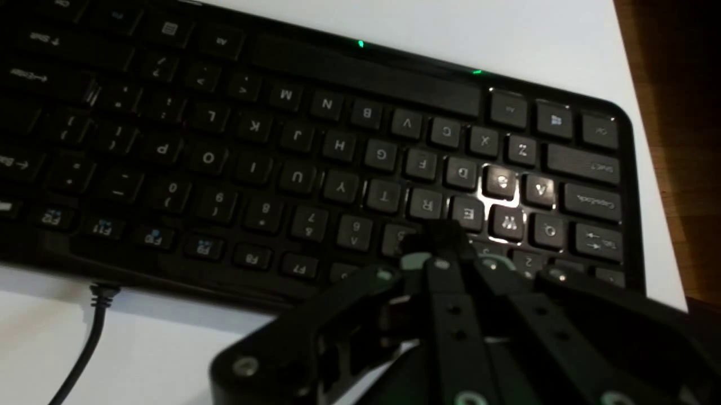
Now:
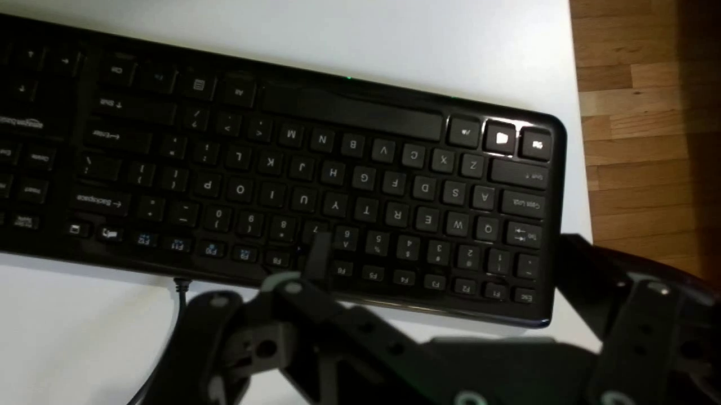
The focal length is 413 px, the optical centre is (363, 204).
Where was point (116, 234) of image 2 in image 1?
[10, 207]
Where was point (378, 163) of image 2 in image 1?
[400, 138]
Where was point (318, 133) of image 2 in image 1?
[322, 96]
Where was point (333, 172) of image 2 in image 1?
[340, 145]
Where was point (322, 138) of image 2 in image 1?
[326, 103]
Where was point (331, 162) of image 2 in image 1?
[337, 133]
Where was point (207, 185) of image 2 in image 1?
[161, 149]
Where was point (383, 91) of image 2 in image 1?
[405, 58]
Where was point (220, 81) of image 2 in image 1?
[198, 28]
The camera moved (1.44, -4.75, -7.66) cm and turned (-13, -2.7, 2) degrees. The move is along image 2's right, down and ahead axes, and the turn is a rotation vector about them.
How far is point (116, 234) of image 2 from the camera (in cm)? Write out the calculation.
In image 1: (10, 207)
Lens distortion: small
Without the rotation = (10, 207) rotated by (13, 2.7, -2) degrees = (34, 125)
Parallax in y = 125 - 234 = -109 px
Pixels from centre = 125 - 204 = -79 px
Depth = (focal length * move down - pixels from centre * move ahead) / parallax = (413 * (-4.75) - (-79) * (-7.66)) / (-109) = (-1961.75 - 605.14) / (-109) = -2566.89 / (-109) = 23.5 cm
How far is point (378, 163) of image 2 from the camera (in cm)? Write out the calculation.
In image 1: (400, 138)
Lens distortion: small
Without the rotation = (400, 138) rotated by (13, 2.7, -2) degrees = (419, 34)
Parallax in y = 34 - 163 = -129 px
Pixels from centre = 34 - 204 = -170 px
Depth = (focal length * move down - pixels from centre * move ahead) / parallax = (413 * (-4.75) - (-170) * (-7.66)) / (-129) = (-1961.75 - 1302.2) / (-129) = -3263.95 / (-129) = 25.3 cm
